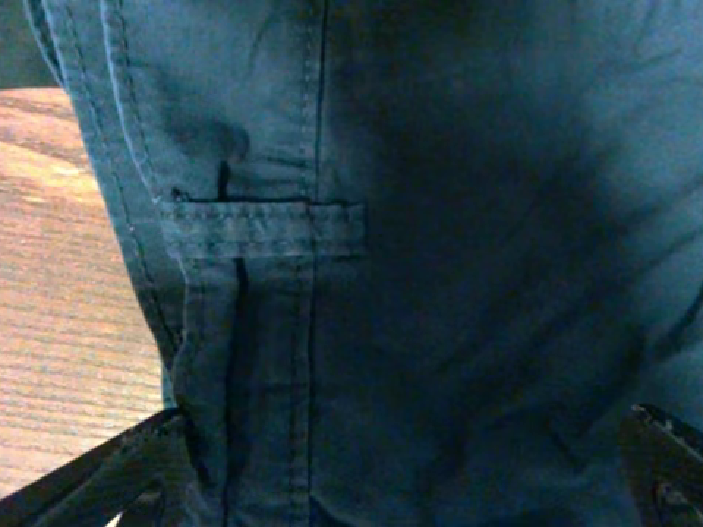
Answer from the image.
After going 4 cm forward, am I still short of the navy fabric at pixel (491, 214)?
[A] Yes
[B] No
A
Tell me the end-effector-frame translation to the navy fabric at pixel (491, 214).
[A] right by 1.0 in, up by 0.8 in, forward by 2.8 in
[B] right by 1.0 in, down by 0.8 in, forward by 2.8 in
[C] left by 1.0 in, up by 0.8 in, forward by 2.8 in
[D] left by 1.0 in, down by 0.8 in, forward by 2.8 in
A
